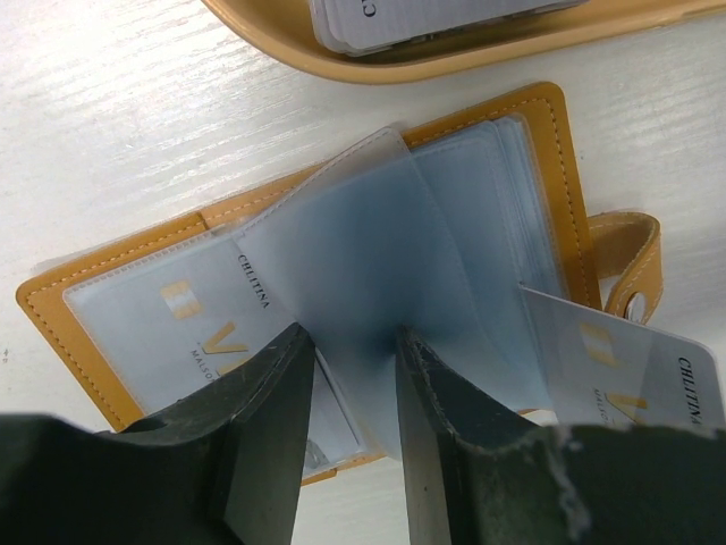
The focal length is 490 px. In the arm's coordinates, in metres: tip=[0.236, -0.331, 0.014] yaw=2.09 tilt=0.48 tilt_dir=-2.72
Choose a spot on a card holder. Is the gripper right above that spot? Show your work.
Card holder: pixel (61, 329)
Going straight down, the gripper lands at: (355, 332)
Error right in the picture ≈ -0.090 m
Error up in the picture ≈ 0.002 m
Picture right, in the arm's axes = (cos(yaw), sin(yaw)) = (cos(2.09), sin(2.09)) = (-0.496, 0.868)
Picture up, in the arm's axes = (-sin(yaw), cos(yaw)) = (-0.868, -0.496)
Move = error right × picture right + error up × picture up = -0.090 × (-0.496, 0.868) + 0.002 × (-0.868, -0.496) = (0.043, -0.079) m
New position = tip + move = (0.236, -0.331) + (0.043, -0.079) = (0.279, -0.410) m
Distance to move = √(0.043² + (-0.079)²) = 0.090 m
Lined up (within 0.02 m)? 0.090 ≥ 0.02, so no
